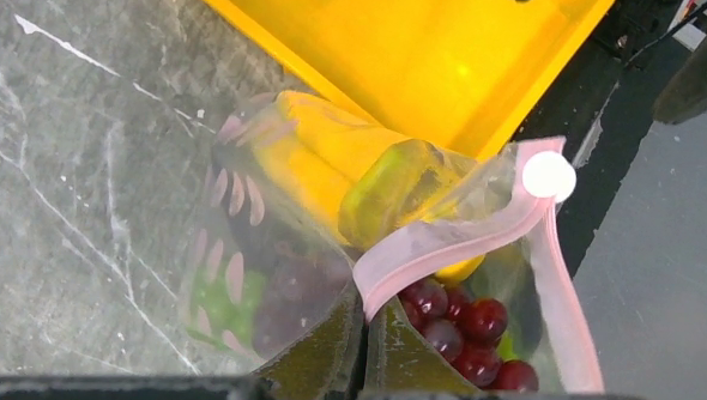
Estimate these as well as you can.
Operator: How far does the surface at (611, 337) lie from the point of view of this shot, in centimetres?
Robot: Looking through the camera, the surface at (611, 337) is about 47.2 cm away.
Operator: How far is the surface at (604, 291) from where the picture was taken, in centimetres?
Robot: The z-distance from the camera to the surface at (604, 291) is 47.7 cm.
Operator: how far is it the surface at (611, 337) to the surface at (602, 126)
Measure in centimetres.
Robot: The actual distance between the surface at (611, 337) and the surface at (602, 126) is close to 20.6 cm.
